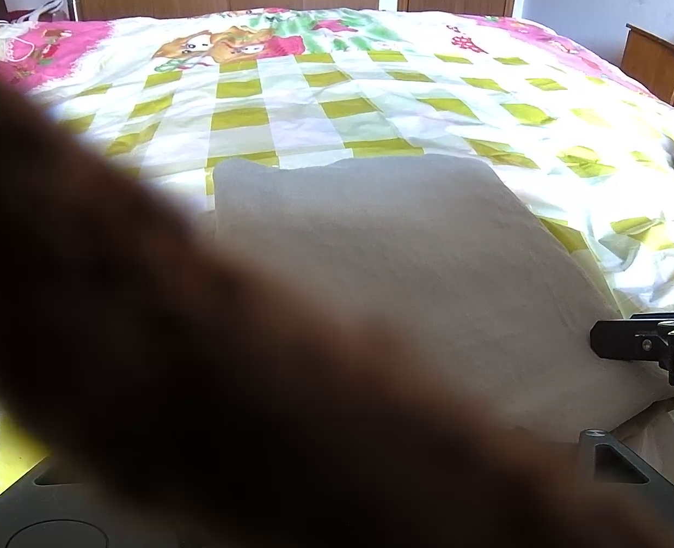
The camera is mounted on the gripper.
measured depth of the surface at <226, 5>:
187.5 cm.
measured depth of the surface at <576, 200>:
31.2 cm.
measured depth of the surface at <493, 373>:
15.3 cm.
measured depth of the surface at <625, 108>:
51.9 cm.
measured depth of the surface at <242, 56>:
59.2 cm.
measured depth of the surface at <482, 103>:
44.7 cm.
